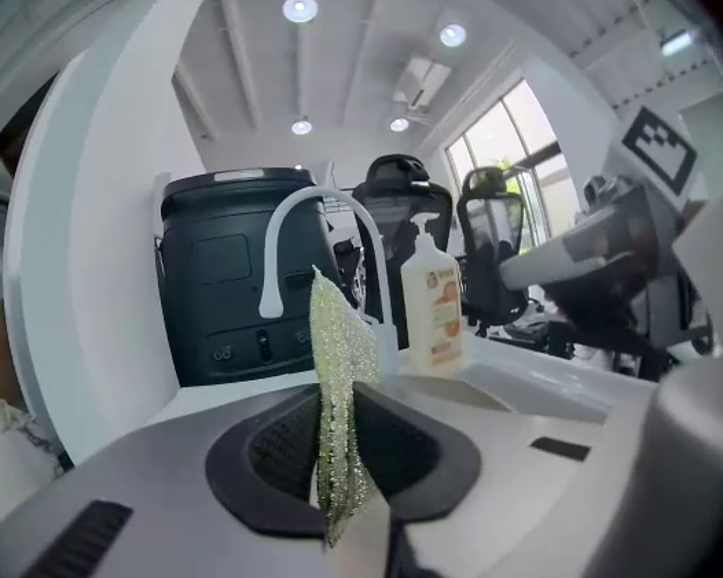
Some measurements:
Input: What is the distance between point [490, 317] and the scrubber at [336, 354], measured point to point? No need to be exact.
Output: roughly 123cm
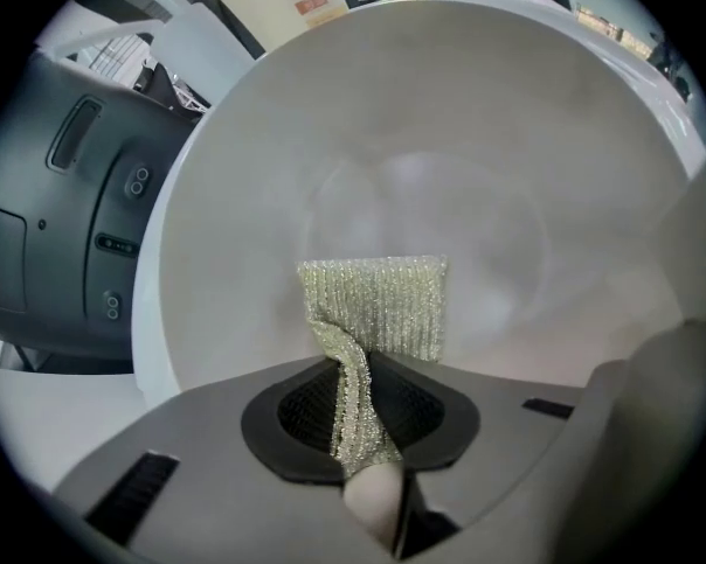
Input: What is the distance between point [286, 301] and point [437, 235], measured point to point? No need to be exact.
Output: roughly 12cm
